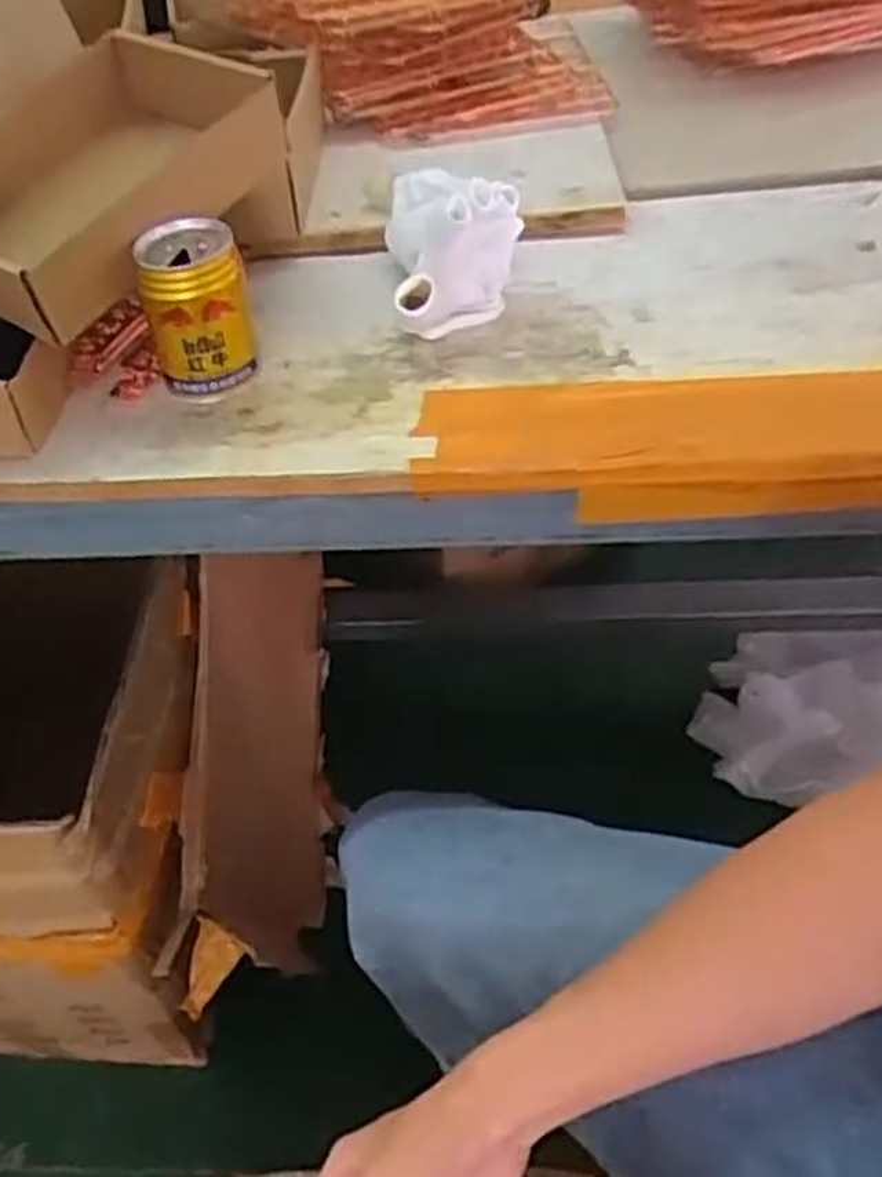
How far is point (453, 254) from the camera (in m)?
0.590
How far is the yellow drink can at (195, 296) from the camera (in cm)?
59.3
